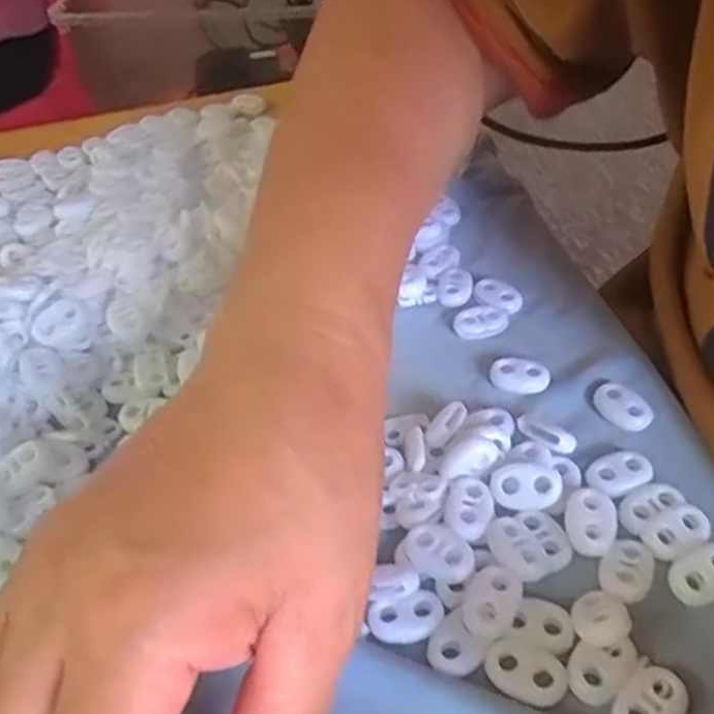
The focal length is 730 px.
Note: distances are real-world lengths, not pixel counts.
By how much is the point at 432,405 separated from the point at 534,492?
0.06m

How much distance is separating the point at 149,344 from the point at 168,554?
6.64 inches

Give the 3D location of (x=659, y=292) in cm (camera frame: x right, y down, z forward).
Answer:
(12.2, -2.6, 28.8)

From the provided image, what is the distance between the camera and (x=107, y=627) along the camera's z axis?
0.14 meters

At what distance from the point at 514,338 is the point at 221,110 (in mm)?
262

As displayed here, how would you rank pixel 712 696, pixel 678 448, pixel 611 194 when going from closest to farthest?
pixel 712 696, pixel 678 448, pixel 611 194

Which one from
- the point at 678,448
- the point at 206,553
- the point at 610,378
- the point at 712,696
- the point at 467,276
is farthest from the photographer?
the point at 467,276

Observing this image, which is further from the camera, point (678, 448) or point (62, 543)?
point (678, 448)

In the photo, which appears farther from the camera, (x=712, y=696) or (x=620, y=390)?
(x=620, y=390)

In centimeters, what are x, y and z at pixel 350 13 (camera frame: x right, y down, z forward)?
(-0.2, -12.7, 27.2)

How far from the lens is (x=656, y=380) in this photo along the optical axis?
0.889 ft

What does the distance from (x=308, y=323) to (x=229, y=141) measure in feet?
0.87

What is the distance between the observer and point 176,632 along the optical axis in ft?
0.46

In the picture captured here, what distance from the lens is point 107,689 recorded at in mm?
137

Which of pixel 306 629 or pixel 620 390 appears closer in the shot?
pixel 306 629

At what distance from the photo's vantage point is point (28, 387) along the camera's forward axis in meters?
0.28

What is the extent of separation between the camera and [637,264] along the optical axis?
361 mm

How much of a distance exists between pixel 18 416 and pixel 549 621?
20.5 centimetres

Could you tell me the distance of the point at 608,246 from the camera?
120.0 centimetres

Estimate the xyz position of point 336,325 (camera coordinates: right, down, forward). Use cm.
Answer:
(-0.5, -0.8, 18.6)

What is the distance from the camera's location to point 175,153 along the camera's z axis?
1.342ft

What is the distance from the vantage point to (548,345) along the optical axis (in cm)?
28.9

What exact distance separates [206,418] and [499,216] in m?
0.24
